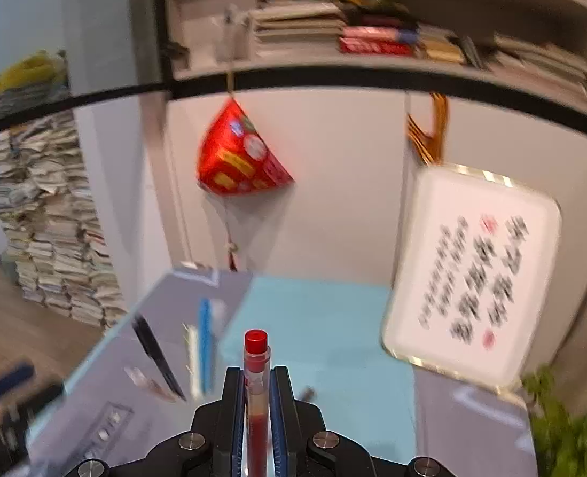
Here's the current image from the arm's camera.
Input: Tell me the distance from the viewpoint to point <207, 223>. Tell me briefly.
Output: In camera coordinates, point <207, 223> has a depth of 31.2 inches.
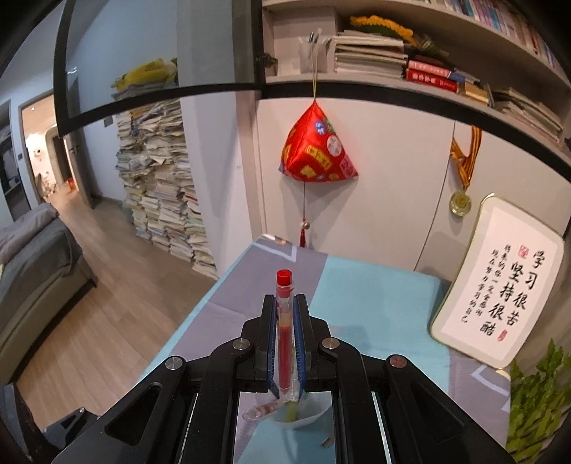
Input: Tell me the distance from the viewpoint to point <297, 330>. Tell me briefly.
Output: In camera coordinates, point <297, 330> has a depth of 3.6 inches.
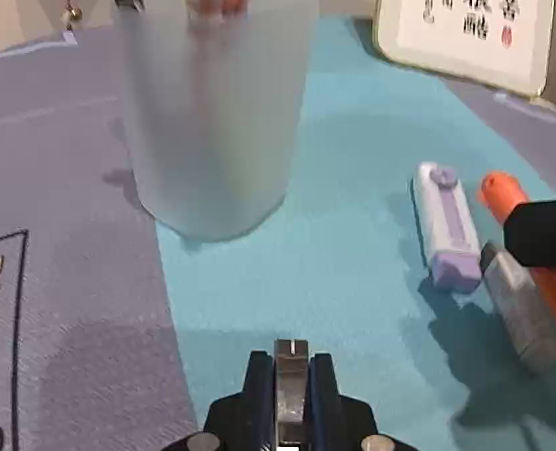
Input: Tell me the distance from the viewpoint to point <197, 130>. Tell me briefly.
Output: In camera coordinates, point <197, 130> has a depth of 5.3 inches.
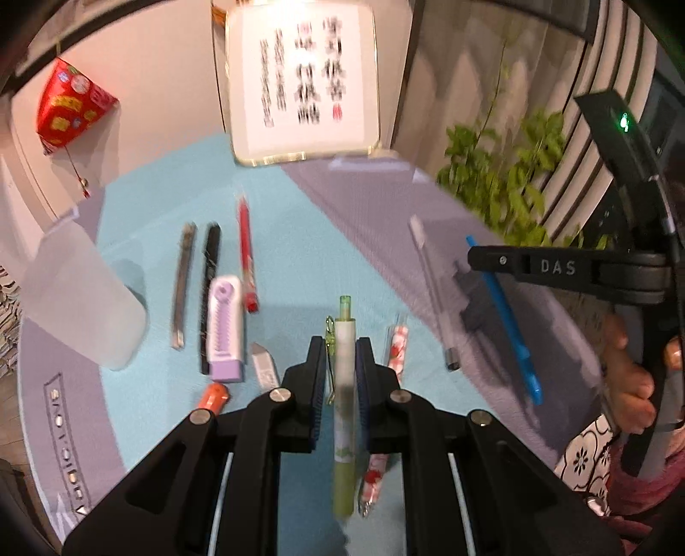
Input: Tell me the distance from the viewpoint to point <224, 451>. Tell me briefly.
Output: In camera coordinates, point <224, 451> has a depth of 2.4 inches.
